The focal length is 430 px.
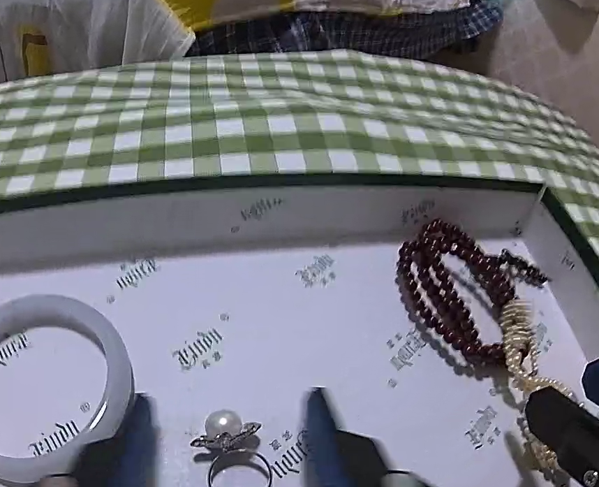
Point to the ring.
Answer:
(239, 462)

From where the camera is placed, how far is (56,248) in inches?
5.96

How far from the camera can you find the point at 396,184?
179 millimetres

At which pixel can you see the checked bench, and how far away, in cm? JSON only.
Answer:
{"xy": [225, 124], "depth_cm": 23.4}

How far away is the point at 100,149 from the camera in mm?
217

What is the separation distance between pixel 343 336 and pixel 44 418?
4.36 inches

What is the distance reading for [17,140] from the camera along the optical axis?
8.61 inches

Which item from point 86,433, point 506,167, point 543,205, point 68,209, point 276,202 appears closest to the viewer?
point 86,433

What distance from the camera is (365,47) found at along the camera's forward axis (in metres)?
0.707

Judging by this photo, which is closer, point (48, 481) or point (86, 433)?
point (48, 481)

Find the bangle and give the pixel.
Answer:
[40, 386]

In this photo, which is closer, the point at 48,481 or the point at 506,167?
the point at 48,481

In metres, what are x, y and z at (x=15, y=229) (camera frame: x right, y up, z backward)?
(-0.109, 0.008, -0.140)

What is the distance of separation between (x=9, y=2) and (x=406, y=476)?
0.683 meters

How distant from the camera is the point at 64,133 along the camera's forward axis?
0.227m

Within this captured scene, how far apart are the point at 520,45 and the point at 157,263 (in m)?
1.670

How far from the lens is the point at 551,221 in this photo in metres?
0.198

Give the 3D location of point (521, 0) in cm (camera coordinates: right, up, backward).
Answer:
(84.4, 90.3, -123.2)

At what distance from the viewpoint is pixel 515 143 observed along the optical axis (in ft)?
0.971

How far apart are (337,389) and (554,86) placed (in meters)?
1.690
